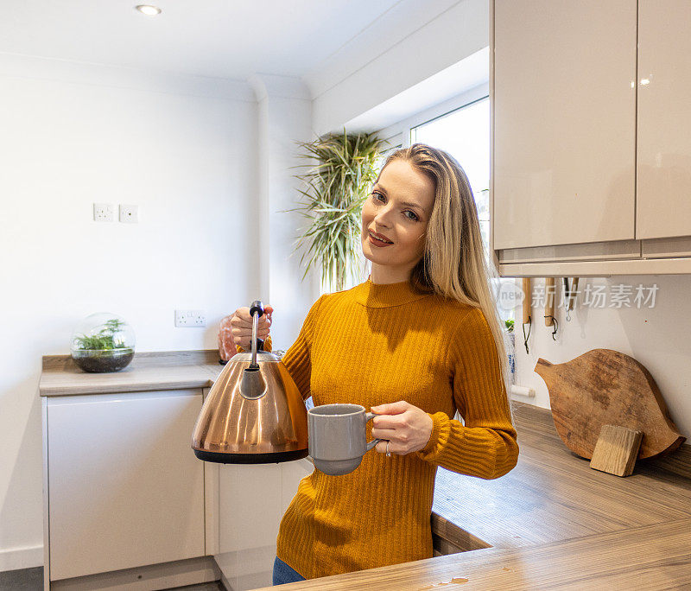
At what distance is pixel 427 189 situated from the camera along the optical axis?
1174 mm

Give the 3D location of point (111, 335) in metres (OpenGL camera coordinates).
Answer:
(-1.04, -0.18, -2.94)

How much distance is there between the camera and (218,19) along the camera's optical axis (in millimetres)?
2531

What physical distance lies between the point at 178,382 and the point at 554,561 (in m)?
1.99

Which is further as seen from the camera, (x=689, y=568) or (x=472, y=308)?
(x=472, y=308)

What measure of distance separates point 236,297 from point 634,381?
2.24 metres

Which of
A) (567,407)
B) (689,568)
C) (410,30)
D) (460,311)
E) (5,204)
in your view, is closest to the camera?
(689,568)

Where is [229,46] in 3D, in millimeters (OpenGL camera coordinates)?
(-500, 1072, -2836)

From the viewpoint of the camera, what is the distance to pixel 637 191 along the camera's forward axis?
46.9 inches

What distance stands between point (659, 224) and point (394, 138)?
2.00 m

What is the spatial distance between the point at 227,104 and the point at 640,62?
253cm

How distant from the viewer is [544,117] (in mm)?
1400

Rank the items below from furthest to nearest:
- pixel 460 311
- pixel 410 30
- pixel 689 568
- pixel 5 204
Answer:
1. pixel 5 204
2. pixel 410 30
3. pixel 460 311
4. pixel 689 568

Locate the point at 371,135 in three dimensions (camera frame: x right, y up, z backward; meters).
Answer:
(0.13, 0.77, -3.18)

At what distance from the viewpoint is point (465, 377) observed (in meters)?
1.11

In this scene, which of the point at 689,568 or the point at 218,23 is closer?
the point at 689,568

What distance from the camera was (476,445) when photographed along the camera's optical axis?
104cm

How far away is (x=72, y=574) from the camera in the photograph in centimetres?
255

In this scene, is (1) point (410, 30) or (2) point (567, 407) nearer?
(2) point (567, 407)

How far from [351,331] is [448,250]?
9.5 inches

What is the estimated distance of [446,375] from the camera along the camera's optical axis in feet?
3.69

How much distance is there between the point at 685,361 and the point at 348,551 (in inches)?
35.0

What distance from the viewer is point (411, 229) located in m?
1.17
